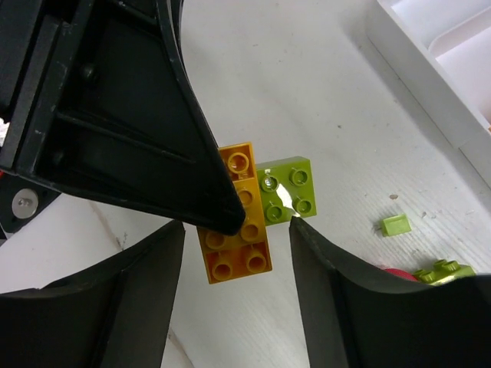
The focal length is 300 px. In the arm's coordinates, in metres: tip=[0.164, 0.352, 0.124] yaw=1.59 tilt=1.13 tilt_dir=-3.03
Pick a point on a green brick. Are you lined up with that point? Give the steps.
Green brick: at (396, 225)
Spot straight below the gripper: (236, 225)
Error right in the image: about 0.096 m
Error up in the image: about 0.007 m
Image right, in the arm's axes = (cos(yaw), sin(yaw)) = (cos(1.59), sin(1.59)) = (-0.019, 1.000)
Image up, in the arm's axes = (-sin(yaw), cos(yaw)) = (-1.000, -0.019)
Move = error right * image right + error up * image up = 0.096 * (-0.019, 1.000) + 0.007 * (-1.000, -0.019) = (-0.009, 0.096) m
Target = tip + move = (0.164, 0.352) + (-0.009, 0.096) = (0.155, 0.448) m
Distance to move = sqrt((-0.009)^2 + 0.096^2) = 0.096 m
Lined up (within 0.02 m)? 0.096 >= 0.02, so no
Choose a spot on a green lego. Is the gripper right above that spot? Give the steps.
Green lego: at (446, 271)
Spot straight below the gripper: (236, 225)
Error right in the image: about 0.121 m
Error up in the image: about -0.025 m
Image right, in the arm's axes = (cos(yaw), sin(yaw)) = (cos(1.59), sin(1.59)) = (-0.019, 1.000)
Image up, in the arm's axes = (-sin(yaw), cos(yaw)) = (-1.000, -0.019)
Move = error right * image right + error up * image up = 0.121 * (-0.019, 1.000) + (-0.025) * (-1.000, -0.019) = (0.023, 0.121) m
Target = tip + move = (0.164, 0.352) + (0.023, 0.121) = (0.187, 0.473) m
Distance to move = sqrt(0.023^2 + 0.121^2) = 0.123 m
Lined up (within 0.02 m)? 0.123 >= 0.02, so no
